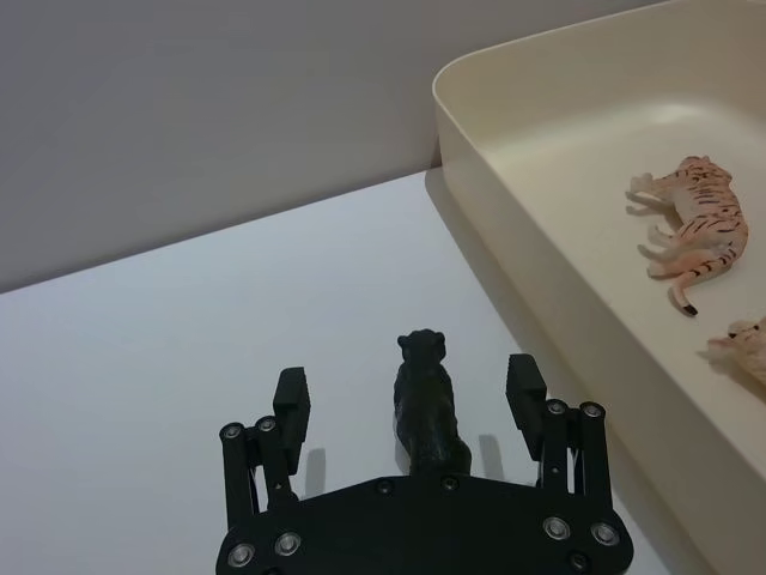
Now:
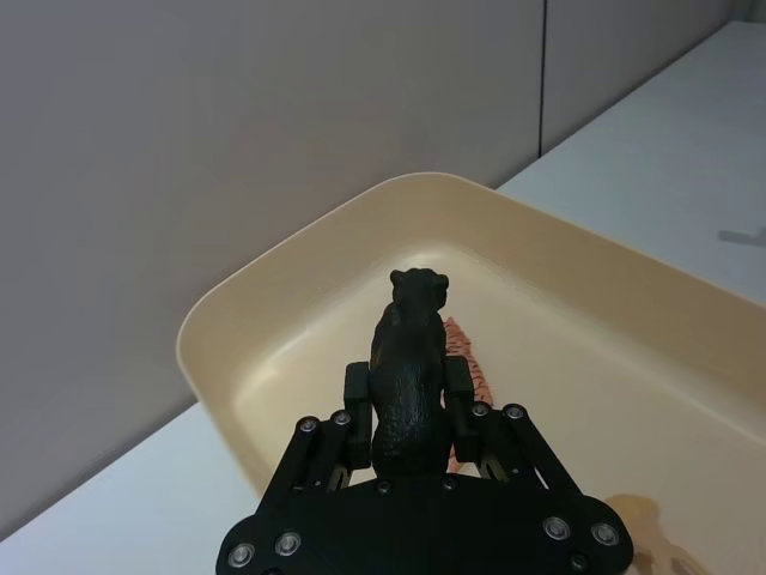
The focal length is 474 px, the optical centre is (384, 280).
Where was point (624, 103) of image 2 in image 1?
out of view
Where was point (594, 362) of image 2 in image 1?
out of view
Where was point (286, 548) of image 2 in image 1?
on the gripper
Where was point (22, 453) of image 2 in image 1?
[274, 145]
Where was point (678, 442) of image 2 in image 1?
out of view
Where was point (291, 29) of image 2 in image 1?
out of view
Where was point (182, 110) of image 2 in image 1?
out of view
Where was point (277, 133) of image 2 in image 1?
out of view
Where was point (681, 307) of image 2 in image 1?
out of view
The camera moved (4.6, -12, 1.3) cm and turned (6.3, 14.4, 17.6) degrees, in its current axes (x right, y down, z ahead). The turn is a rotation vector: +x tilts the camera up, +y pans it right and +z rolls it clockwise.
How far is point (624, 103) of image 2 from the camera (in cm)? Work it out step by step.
In image 1: out of view, so can't triangulate
Depth by eye ≈ 62.4 cm
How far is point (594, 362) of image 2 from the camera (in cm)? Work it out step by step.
In image 1: out of view, so can't triangulate
Depth by eye ≈ 32.2 cm
